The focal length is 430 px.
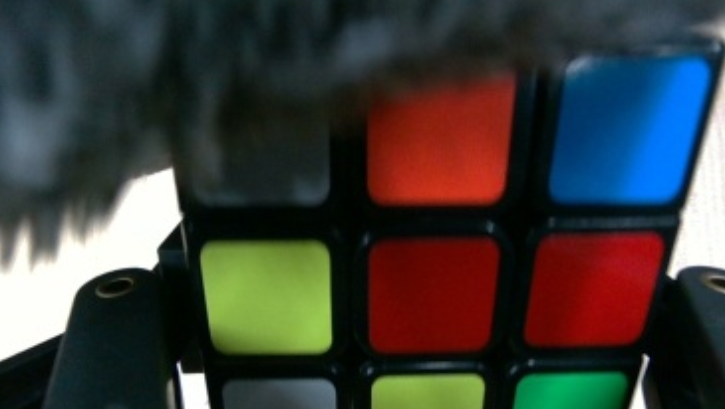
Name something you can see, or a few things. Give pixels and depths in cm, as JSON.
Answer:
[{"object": "cube", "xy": [432, 292], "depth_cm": 6.6}]

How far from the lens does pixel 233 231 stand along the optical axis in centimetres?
6.4

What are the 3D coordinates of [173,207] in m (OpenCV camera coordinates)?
(-0.073, 0.001, 0.166)

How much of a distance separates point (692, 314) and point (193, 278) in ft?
0.246

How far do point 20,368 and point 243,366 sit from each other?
0.032 metres

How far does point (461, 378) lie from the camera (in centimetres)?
7.0

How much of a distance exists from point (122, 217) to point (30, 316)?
47 millimetres

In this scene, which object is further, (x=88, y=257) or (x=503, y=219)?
(x=88, y=257)

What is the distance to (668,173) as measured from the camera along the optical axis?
0.061m

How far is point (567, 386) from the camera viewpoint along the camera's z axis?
2.74 inches

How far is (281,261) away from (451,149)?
0.030 meters

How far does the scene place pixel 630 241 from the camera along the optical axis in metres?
0.063

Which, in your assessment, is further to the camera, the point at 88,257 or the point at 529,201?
the point at 88,257

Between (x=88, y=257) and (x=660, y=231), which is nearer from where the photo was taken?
(x=660, y=231)

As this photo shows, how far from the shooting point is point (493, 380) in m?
0.070

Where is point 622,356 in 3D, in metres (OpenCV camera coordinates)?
(0.042, 0.025, 0.069)

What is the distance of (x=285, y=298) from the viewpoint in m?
0.067

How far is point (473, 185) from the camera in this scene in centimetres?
6.2
